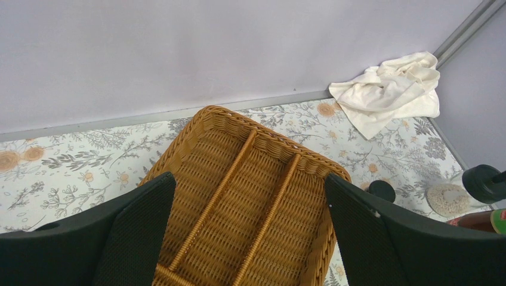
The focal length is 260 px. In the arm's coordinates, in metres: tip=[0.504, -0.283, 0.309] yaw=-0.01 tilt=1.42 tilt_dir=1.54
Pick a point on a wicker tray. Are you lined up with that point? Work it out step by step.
Wicker tray: at (259, 232)
Where the gripper would land, going straight down: (221, 254)
Error right in the picture ≈ 0.049 m
Error up in the picture ≈ 0.023 m
Picture right, in the arm's axes = (cos(yaw), sin(yaw)) = (cos(-0.01), sin(-0.01)) = (1.000, -0.010)
Picture up, in the arm's axes = (-sin(yaw), cos(yaw)) = (0.010, 1.000)
Move = error right × picture right + error up × picture up = 0.049 × (1.000, -0.010) + 0.023 × (0.010, 1.000) = (0.049, 0.023) m
Goal = tip + move = (0.504, -0.283) + (0.049, 0.023) = (0.553, -0.260) m
Length of the move = √(0.049² + 0.023²) = 0.054 m
Lined up (within 0.02 m)? 0.054 ≥ 0.02, so no
